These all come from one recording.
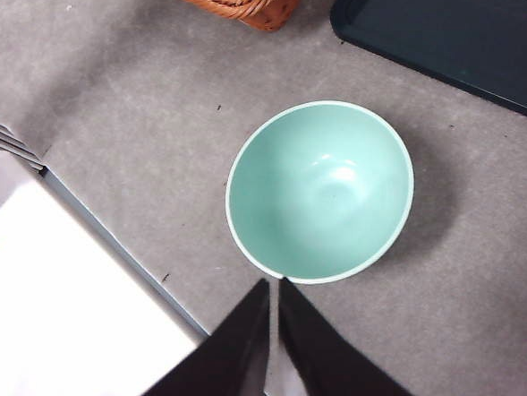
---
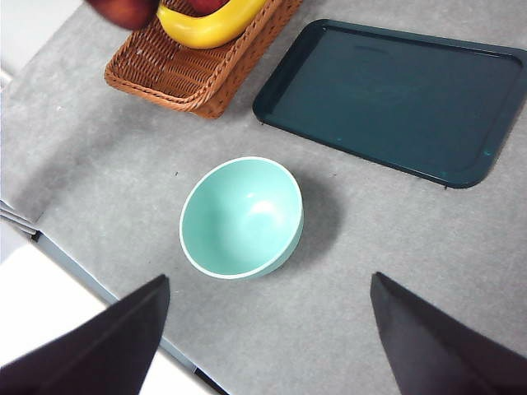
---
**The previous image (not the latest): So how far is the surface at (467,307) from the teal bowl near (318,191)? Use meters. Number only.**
0.123

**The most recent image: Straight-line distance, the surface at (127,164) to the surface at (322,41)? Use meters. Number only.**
0.298

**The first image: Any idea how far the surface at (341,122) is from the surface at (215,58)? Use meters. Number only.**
0.176

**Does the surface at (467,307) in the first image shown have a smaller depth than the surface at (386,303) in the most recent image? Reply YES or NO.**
NO.

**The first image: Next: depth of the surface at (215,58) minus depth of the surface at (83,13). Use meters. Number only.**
-0.109

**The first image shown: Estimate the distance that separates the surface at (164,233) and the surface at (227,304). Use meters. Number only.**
0.089

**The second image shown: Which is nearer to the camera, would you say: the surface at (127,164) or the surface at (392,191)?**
surface at (392,191)

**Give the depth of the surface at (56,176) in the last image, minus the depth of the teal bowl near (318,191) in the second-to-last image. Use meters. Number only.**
0.234

